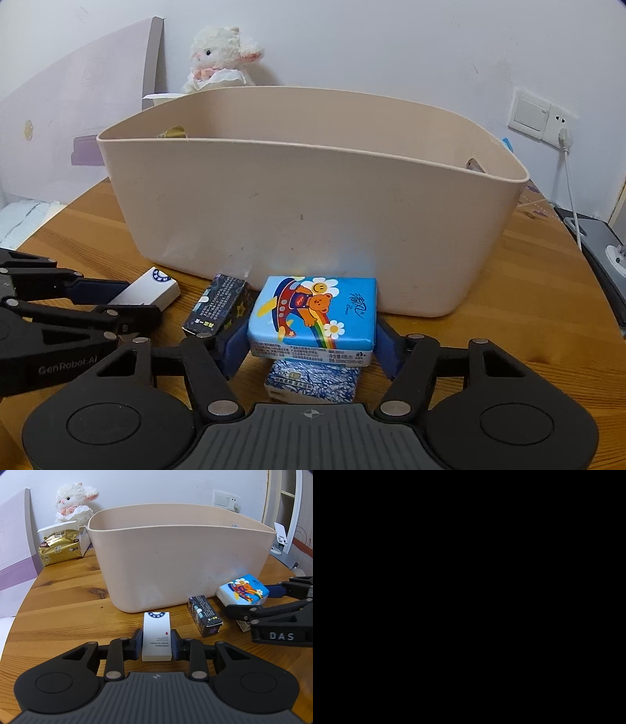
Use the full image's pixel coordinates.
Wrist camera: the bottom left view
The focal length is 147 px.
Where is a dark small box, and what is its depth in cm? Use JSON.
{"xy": [204, 616], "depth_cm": 16.6}
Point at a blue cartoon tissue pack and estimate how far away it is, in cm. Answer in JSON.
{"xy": [244, 591], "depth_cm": 16.9}
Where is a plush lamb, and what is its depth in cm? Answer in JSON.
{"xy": [74, 503], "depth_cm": 33.8}
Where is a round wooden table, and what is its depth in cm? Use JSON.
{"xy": [59, 618], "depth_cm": 19.2}
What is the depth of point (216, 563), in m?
0.160
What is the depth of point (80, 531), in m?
0.339
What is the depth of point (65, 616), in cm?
19.5
